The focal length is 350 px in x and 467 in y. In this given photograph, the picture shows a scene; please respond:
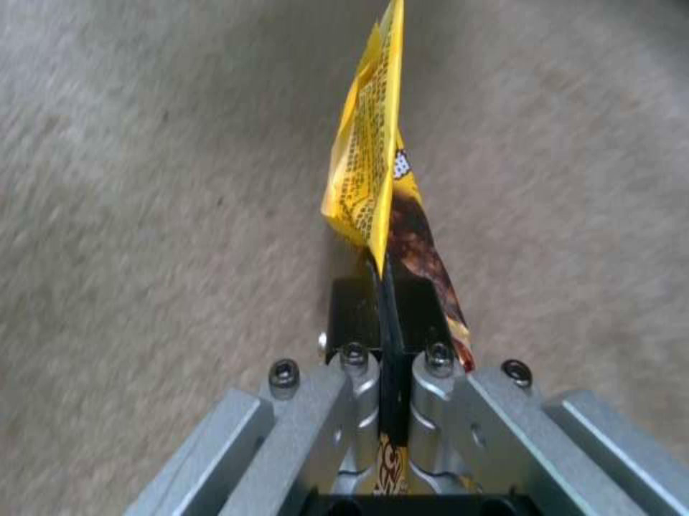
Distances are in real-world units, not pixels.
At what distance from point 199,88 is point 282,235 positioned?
98 mm

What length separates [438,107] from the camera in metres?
0.233

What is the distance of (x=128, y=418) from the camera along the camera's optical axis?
149 mm

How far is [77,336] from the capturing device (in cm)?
15.9

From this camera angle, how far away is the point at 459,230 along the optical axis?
0.653ft

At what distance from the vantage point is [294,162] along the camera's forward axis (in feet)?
0.674

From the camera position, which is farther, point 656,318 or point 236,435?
point 656,318

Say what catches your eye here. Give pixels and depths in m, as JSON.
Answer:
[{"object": "yellow snack bag", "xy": [367, 164], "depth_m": 0.139}]

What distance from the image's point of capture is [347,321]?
110mm

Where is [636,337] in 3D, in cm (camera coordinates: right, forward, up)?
(15.5, 18.2, -3.2)

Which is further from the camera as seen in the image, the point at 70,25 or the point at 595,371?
the point at 70,25

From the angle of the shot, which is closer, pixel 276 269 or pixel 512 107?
pixel 276 269

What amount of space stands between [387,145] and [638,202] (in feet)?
0.635

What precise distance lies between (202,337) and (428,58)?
205 mm

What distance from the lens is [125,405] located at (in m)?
0.151

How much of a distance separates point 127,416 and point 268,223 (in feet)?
0.306

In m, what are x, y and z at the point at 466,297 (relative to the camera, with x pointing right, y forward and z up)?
(0.064, 0.184, -0.016)

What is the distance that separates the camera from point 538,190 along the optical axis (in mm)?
215
